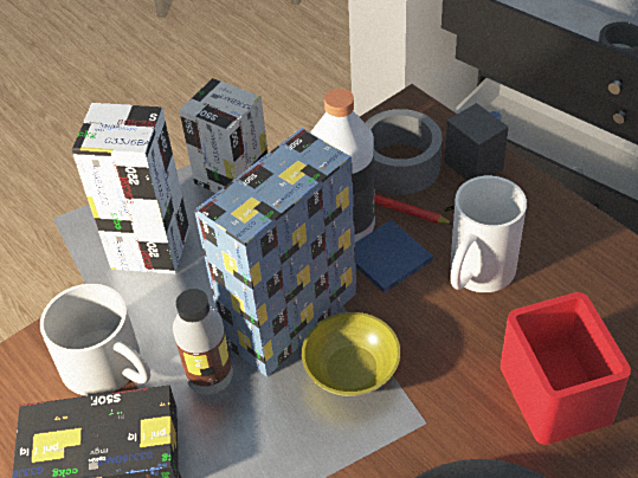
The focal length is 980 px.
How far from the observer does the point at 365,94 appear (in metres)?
2.398

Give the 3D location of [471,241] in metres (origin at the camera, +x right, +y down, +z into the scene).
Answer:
(0.156, 0.003, 0.995)

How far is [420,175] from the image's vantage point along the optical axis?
3.771 ft

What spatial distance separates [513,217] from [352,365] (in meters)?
0.236

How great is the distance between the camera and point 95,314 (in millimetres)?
1034

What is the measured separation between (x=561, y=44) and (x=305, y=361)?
114.9 centimetres

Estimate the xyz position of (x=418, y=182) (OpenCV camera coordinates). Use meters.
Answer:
(0.118, -0.067, 1.157)

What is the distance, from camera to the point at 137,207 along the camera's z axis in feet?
3.368

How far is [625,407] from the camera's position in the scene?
0.963 meters

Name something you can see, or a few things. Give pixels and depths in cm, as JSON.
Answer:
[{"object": "box", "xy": [96, 447], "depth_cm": 91.8}, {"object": "bowl", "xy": [350, 354], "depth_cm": 101.7}, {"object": "bottle", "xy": [201, 343], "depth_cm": 93.5}]

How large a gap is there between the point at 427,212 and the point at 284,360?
0.822 ft

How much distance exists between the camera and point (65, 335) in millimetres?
1029

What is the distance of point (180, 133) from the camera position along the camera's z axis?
2.473 metres

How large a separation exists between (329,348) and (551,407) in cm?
24.2

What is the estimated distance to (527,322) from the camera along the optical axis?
37.58 inches
